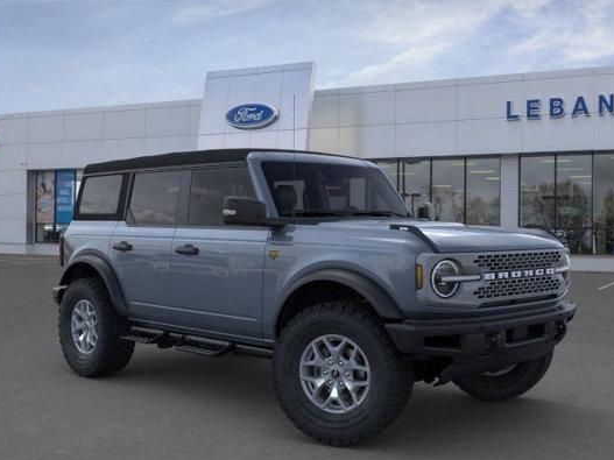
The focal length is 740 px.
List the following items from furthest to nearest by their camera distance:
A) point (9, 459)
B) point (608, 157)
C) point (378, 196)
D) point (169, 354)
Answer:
point (608, 157) → point (169, 354) → point (378, 196) → point (9, 459)

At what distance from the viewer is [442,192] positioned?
25573 millimetres

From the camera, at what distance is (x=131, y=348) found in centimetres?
684

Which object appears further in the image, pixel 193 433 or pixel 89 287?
pixel 89 287

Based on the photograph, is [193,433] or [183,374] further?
[183,374]

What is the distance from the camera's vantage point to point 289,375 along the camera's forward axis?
4943 mm

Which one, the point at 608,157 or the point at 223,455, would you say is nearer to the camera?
the point at 223,455

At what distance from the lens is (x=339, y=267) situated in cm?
484

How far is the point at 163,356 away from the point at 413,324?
13.7ft

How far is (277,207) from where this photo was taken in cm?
554

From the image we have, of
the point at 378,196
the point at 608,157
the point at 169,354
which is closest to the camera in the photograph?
the point at 378,196

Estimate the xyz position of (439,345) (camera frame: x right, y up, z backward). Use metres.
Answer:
(0.81, -0.70, -4.53)

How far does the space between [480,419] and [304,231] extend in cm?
191

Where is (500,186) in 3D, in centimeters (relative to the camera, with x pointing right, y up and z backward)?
(646, 144, -2471)

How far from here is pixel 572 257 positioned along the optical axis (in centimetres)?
2369

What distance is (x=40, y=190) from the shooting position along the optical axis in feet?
109

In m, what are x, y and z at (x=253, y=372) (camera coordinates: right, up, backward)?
(-0.51, -1.36, -7.14)

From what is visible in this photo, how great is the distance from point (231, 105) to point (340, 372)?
23.3 metres

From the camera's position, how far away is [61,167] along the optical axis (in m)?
32.5

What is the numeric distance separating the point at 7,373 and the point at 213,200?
274 cm

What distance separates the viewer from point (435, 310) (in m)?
4.49

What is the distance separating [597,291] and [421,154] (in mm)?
10769

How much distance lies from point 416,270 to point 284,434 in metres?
1.50
